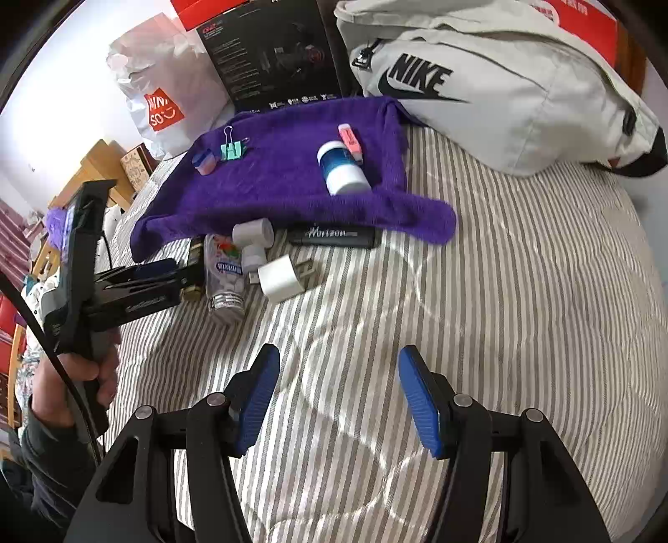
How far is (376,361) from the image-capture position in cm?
17.1

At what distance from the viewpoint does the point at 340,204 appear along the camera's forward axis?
0.648 feet

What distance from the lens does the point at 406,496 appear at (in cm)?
12.3

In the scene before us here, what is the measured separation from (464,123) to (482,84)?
0.054 meters

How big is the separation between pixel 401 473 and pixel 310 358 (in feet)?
0.347

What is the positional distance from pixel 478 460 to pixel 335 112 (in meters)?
0.378

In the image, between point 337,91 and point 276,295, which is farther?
point 337,91

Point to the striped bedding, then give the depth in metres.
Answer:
(522, 293), 0.166 metres

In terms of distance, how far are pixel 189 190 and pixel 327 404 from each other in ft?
1.150

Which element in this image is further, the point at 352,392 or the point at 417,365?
the point at 352,392

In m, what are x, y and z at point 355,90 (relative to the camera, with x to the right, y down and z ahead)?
(0.027, -0.337, 0.354)

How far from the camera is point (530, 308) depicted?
15.9 cm

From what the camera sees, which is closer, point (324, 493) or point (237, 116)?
point (324, 493)

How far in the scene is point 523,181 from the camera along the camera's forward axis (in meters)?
0.215

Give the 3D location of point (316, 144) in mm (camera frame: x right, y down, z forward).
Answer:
(-29, -178, 294)

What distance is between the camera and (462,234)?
0.657ft

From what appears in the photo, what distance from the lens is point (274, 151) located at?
0.310m

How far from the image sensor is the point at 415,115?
0.262 meters
